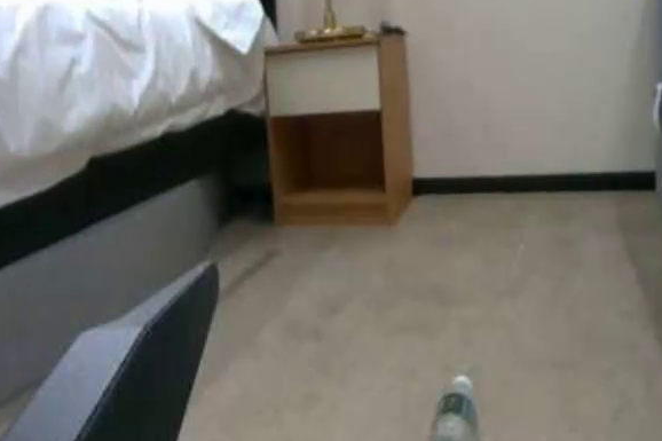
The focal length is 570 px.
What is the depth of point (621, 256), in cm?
139.3
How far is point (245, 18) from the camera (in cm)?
151.7
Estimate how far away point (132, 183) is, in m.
1.288
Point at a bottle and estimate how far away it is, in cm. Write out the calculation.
Pixel: (455, 430)
Endpoints: (433, 426), (477, 426)
Size in pixels = 477 - 433 = 44 px
True size ≈ 5.9 cm
Distance = focal length * true size / size in pixels = 570 * 5.9 / 44 = 76.4 cm
